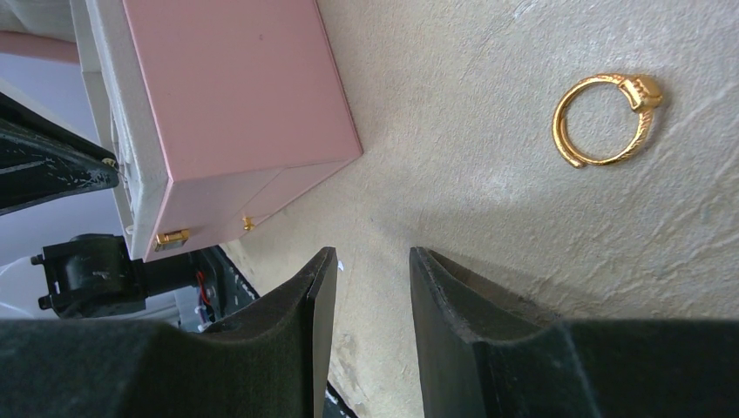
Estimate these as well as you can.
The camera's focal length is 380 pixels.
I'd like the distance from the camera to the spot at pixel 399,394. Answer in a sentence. In this image, the depth of the spot at pixel 399,394 is roughly 18.7 cm.
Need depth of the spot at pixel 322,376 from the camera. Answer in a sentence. In this image, the depth of the spot at pixel 322,376 is roughly 10.7 cm.
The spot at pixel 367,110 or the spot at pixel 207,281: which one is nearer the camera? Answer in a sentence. Comparing the spot at pixel 367,110 and the spot at pixel 207,281, the smaller distance from the camera belongs to the spot at pixel 367,110.
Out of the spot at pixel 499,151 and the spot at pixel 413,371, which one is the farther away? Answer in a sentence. For the spot at pixel 499,151 versus the spot at pixel 413,371, the deeper object is the spot at pixel 413,371.
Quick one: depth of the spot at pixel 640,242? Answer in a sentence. The spot at pixel 640,242 lies at roughly 8.8 cm from the camera.
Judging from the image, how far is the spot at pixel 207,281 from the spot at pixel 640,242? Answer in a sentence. The estimated distance from the spot at pixel 640,242 to the spot at pixel 207,281 is 45.1 cm.
